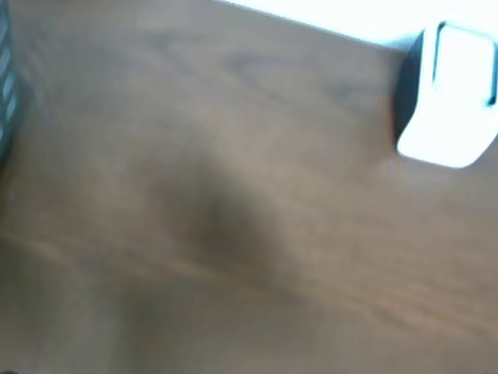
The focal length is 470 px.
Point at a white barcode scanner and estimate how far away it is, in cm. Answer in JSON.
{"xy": [448, 96], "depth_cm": 43.8}
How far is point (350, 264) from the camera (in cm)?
40.9
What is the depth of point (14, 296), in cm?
33.2
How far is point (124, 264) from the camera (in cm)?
36.2
